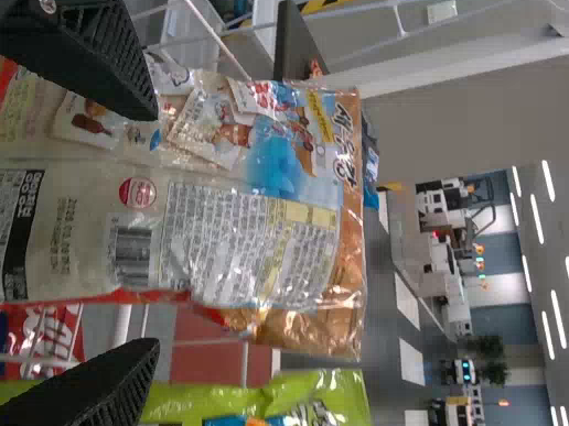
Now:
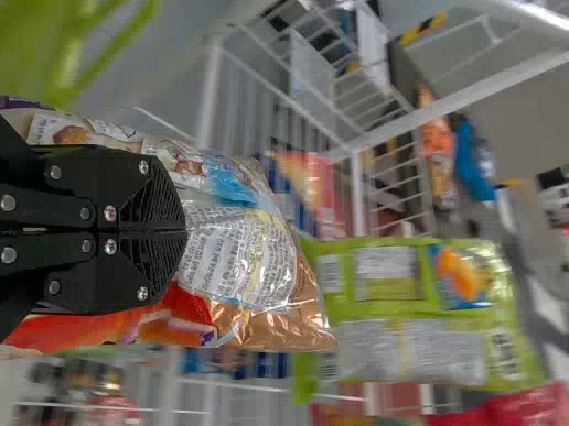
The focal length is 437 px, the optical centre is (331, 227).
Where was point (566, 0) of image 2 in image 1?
[476, 9]
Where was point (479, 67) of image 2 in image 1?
[380, 58]
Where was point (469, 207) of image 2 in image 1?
hidden
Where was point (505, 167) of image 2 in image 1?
[390, 170]
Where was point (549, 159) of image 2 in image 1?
[433, 169]
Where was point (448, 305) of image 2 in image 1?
out of view
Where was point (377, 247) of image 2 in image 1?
out of view
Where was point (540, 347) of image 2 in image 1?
[394, 342]
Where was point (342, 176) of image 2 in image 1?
hidden
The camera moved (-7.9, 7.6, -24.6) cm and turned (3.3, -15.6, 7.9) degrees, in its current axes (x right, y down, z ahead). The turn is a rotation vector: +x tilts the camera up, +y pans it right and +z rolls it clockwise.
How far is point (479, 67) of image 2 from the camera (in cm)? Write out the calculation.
In image 1: (380, 58)
Lens distortion: small
Corrected for the turn = (380, 58) rotated by (-3.3, 15.6, -7.9) degrees = (481, 63)
Shift in y = 63 − 67 = -4 px, too small to triangulate
Depth ≈ 194.3 cm
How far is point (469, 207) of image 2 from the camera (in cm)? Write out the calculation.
In image 1: hidden, so can't triangulate
Depth ≈ 168.0 cm
